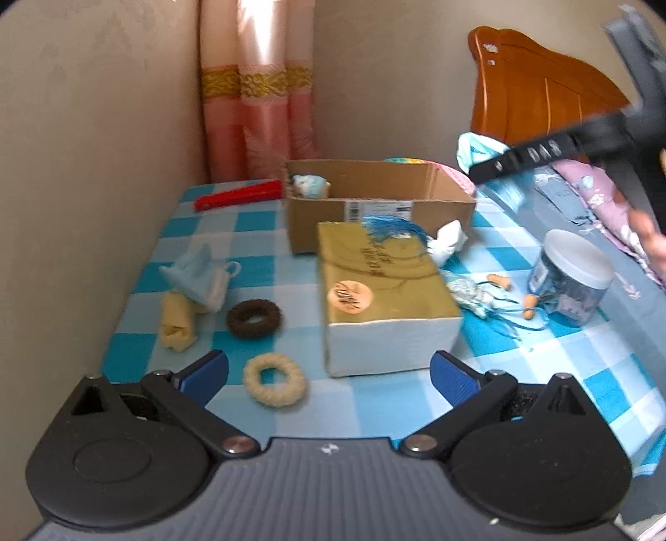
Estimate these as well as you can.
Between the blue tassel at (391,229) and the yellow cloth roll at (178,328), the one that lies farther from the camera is the blue tassel.
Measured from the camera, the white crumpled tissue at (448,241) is 0.327 m away.
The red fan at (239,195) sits 0.448 m from the camera.
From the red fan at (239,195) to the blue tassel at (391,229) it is 0.272 m.
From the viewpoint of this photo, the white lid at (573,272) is 0.240 m away.
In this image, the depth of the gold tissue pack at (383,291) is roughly 0.214 m.
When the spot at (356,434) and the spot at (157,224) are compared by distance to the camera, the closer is the spot at (356,434).
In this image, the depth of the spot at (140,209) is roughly 0.319 m.
